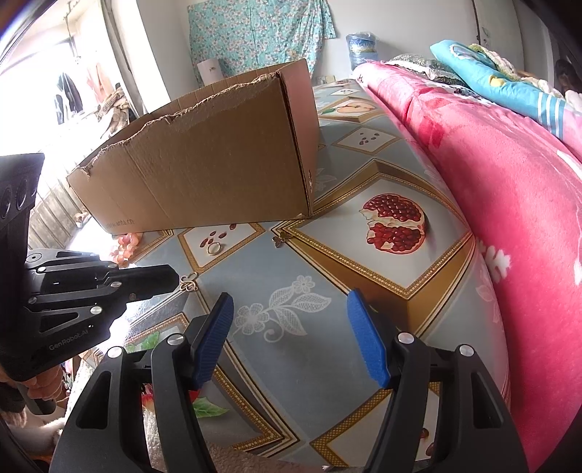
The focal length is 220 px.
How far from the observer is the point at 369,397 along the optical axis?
0.086 meters

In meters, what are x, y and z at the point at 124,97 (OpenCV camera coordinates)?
(-1.503, -1.306, 1.315)

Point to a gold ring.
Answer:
(214, 248)

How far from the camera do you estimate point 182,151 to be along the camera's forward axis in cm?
14.1

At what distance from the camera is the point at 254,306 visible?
138 mm

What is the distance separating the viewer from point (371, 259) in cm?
14.1

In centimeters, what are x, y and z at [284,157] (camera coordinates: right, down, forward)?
(-0.3, -5.4, 14.1)

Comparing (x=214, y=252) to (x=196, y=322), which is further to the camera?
(x=214, y=252)

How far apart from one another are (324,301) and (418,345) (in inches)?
2.67

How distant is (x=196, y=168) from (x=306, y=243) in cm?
10.1

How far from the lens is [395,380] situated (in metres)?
0.060

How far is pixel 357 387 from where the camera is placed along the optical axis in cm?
9.1

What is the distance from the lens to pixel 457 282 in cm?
11.1

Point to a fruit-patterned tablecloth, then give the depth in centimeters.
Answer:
(291, 262), 15.6 centimeters

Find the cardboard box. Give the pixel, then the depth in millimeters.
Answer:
(218, 175), 157 millimeters

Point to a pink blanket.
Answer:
(509,182)

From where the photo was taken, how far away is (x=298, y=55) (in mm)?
1504

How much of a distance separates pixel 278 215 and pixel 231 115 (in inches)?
3.50

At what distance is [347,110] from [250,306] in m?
0.360

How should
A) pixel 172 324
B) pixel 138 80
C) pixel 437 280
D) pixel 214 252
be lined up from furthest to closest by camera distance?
pixel 138 80 → pixel 214 252 → pixel 172 324 → pixel 437 280

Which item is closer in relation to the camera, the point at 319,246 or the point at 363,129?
the point at 319,246

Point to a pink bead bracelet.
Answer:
(126, 246)
